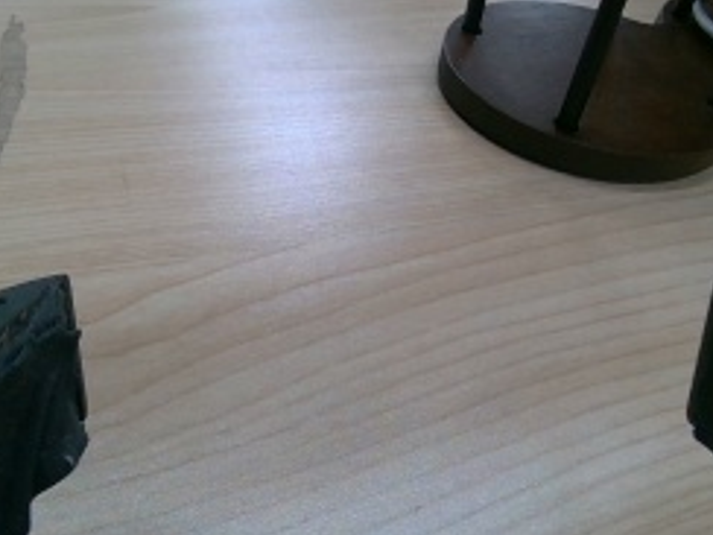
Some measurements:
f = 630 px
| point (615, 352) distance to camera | 6.1 inches |
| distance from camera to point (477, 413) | 5.4 inches |
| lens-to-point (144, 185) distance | 6.9 inches |
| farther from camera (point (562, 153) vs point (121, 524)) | point (562, 153) |
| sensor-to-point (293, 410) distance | 5.1 inches |
